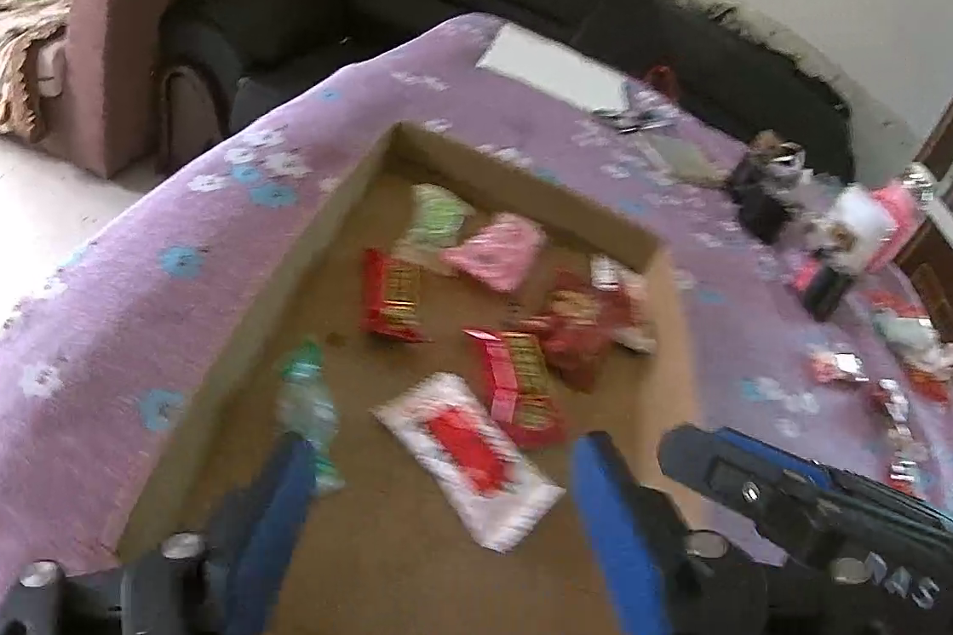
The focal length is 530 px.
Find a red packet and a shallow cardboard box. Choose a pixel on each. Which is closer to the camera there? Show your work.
Red packet: pixel (523, 405), depth: about 22.7 cm
Shallow cardboard box: pixel (391, 601), depth: about 16.5 cm
Depths: 16.5 < 22.7
Answer: shallow cardboard box
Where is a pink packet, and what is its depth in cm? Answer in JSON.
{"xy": [500, 255], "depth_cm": 28.5}
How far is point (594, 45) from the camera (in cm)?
133.2
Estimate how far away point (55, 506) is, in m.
0.135
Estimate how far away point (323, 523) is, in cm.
17.7
